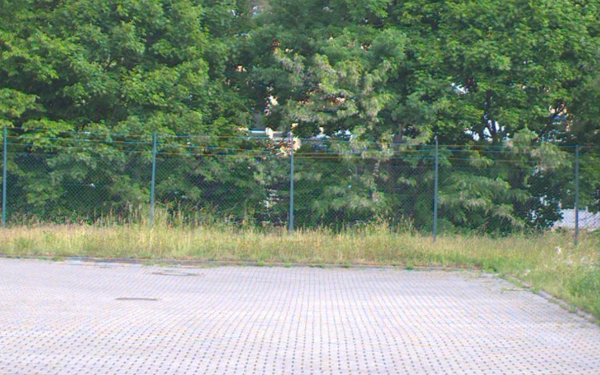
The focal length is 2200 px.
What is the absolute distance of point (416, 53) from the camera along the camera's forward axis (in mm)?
57923

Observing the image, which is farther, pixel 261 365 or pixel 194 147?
pixel 194 147

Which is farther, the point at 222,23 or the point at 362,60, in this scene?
the point at 222,23

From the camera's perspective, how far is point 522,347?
838 inches

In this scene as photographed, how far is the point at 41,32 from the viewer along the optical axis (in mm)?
59169

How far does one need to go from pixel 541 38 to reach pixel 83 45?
1192 cm

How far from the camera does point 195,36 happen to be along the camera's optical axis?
5884 cm

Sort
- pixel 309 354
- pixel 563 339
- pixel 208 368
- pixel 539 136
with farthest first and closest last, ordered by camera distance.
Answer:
pixel 539 136, pixel 563 339, pixel 309 354, pixel 208 368

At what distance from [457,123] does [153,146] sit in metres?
8.00

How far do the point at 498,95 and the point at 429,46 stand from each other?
2.51m

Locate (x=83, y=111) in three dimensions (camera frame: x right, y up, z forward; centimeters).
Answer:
(-585, 204, 5968)

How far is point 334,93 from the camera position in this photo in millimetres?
59116

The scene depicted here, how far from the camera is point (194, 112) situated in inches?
2319

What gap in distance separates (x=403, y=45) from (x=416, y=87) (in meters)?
1.60

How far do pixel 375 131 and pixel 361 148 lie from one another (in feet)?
3.23

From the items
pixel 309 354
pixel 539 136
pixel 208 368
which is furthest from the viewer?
pixel 539 136

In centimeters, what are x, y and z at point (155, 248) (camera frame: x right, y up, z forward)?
(-271, -114, 4146)

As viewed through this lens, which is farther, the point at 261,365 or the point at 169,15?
the point at 169,15

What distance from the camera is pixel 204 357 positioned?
19.8 metres

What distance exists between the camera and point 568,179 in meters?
60.3

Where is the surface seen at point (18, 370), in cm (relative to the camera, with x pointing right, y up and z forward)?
(-234, -151, 1833)

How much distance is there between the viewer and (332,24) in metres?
60.0

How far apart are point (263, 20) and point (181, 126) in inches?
258
